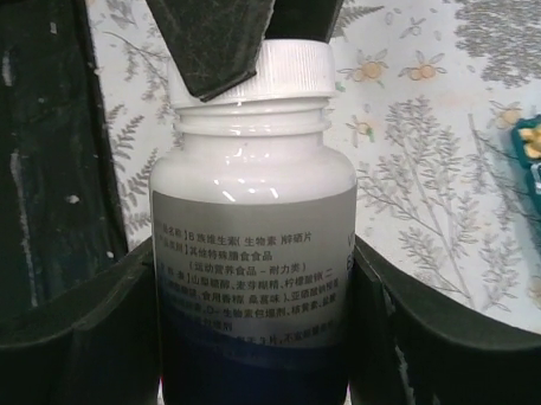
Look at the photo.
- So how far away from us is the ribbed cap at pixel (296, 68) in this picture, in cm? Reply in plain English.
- Measured from the camera, the ribbed cap at pixel (296, 68) is 9.5 cm away.
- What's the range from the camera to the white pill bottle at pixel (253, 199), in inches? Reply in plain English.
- Looking through the camera, the white pill bottle at pixel (253, 199) is about 3.6 in away.
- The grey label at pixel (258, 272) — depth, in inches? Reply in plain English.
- The grey label at pixel (258, 272) sits 3.7 in from the camera.
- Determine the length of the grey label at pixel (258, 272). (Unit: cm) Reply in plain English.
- In the real world, the longest dimension of the grey label at pixel (258, 272) is about 4.5 cm.
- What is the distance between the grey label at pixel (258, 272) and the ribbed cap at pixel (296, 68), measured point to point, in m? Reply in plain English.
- The distance of the grey label at pixel (258, 272) from the ribbed cap at pixel (296, 68) is about 0.042 m.
